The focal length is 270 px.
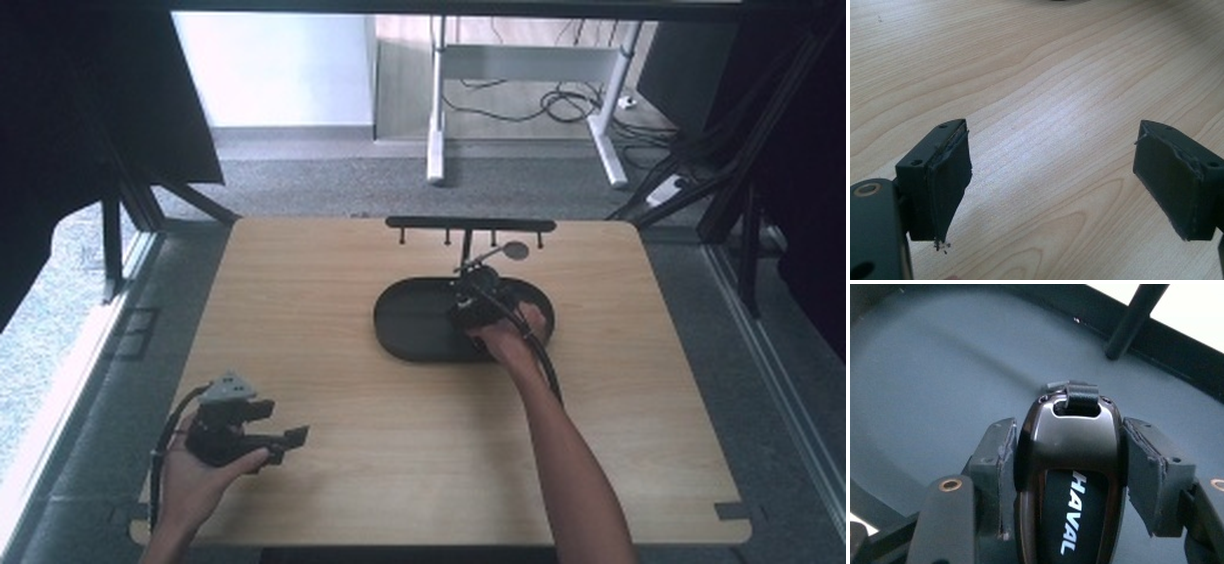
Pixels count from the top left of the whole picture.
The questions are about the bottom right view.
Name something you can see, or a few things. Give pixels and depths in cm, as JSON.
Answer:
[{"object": "thin post", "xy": [1133, 318], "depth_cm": 13.2}, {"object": "glossy black car key fob", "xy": [1069, 479], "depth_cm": 8.4}, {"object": "dark oval tray", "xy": [912, 400], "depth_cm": 15.6}]

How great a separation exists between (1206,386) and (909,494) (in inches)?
7.22

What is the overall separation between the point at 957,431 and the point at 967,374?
3.6cm

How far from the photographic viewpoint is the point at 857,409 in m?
0.153

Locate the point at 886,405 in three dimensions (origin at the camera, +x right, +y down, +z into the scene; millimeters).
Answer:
(-87, -11, 155)

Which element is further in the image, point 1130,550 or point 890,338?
point 890,338

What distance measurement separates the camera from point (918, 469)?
14.6 cm

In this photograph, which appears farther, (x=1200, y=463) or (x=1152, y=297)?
(x=1200, y=463)

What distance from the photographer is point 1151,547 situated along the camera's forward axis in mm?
138

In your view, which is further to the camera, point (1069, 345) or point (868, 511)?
point (1069, 345)

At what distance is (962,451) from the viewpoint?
0.489 ft

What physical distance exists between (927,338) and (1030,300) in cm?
7.0

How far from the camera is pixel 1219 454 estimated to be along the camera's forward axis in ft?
0.496

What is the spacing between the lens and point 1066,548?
84 mm

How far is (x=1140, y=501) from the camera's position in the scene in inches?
3.08

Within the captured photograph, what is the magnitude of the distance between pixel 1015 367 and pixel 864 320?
0.323 ft

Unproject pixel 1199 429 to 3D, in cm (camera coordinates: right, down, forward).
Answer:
(9.7, 0.3, 15.5)

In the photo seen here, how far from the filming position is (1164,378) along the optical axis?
0.163 metres
